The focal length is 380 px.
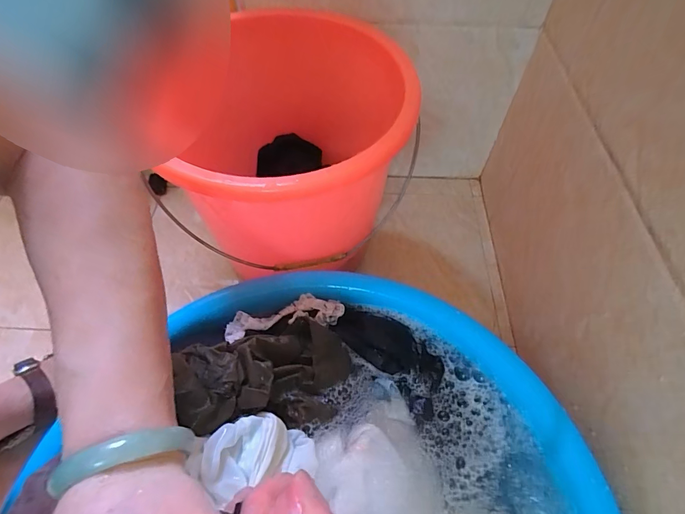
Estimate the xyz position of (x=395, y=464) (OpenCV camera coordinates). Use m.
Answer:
(0.049, 0.191, 0.348)

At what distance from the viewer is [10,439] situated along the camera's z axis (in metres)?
0.460

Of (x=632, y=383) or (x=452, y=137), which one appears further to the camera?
(x=452, y=137)

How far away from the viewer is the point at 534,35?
20.68 inches

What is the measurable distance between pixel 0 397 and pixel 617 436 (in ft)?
2.142

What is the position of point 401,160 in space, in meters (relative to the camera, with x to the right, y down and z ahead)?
(0.110, -0.181, 0.709)

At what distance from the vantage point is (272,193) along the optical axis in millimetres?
333

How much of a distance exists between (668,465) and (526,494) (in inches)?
4.33

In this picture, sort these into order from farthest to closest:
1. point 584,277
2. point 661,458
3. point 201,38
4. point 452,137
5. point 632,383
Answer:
point 452,137 > point 201,38 > point 584,277 > point 632,383 > point 661,458

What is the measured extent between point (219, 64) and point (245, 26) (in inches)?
3.80

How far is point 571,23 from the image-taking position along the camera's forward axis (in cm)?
44.7

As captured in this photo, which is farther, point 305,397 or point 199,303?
point 199,303

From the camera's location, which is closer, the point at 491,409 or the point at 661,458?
the point at 661,458

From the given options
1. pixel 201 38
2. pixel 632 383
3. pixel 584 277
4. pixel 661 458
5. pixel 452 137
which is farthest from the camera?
pixel 452 137

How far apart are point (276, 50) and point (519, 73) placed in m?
0.359

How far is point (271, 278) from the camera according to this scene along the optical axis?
0.426 m

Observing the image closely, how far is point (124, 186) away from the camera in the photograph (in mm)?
240

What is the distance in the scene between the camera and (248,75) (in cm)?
58.5

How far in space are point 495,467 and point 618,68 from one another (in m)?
0.399

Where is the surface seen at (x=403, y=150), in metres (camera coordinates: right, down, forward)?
(0.111, -0.193, 0.685)

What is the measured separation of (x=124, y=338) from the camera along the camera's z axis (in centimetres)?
20.3

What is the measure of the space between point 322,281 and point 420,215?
1.024 feet

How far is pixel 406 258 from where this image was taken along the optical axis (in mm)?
644
